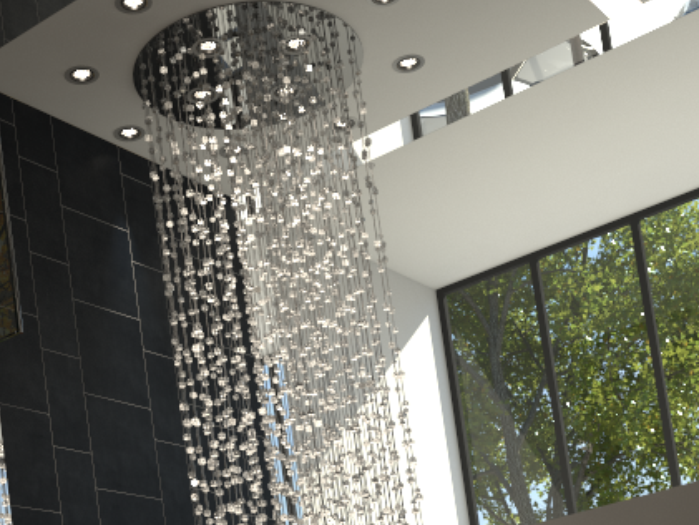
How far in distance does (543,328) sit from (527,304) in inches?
10.5

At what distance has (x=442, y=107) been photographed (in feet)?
31.4

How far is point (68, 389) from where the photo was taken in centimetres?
825

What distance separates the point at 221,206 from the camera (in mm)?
7894

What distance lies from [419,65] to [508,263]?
323 cm

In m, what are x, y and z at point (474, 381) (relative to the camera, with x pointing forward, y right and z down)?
(11.92, 1.01, 0.93)

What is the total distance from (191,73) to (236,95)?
0.37 meters

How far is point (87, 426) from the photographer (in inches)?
325

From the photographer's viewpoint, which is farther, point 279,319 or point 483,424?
point 483,424

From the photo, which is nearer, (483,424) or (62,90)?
(62,90)

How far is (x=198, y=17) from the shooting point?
27.2 ft

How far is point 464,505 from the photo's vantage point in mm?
11590

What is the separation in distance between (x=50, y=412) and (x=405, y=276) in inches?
177

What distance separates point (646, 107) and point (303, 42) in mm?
2717

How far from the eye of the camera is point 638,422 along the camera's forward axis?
10990mm

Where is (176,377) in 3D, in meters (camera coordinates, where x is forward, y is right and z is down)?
(9.09, -1.07, 0.69)

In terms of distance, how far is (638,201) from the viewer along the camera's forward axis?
11274 mm

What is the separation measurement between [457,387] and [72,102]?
4.38 meters

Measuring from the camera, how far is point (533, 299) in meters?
11.8

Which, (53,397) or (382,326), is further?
(382,326)

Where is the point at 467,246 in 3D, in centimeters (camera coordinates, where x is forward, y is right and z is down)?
(1160, 91, -10)

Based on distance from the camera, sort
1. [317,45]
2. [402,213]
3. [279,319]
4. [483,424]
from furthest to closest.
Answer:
[483,424]
[402,213]
[317,45]
[279,319]

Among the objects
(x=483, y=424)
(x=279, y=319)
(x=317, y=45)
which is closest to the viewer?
(x=279, y=319)
